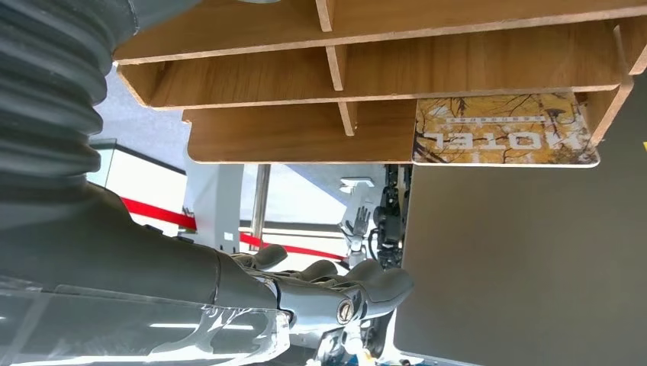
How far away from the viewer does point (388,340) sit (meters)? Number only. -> 1.89
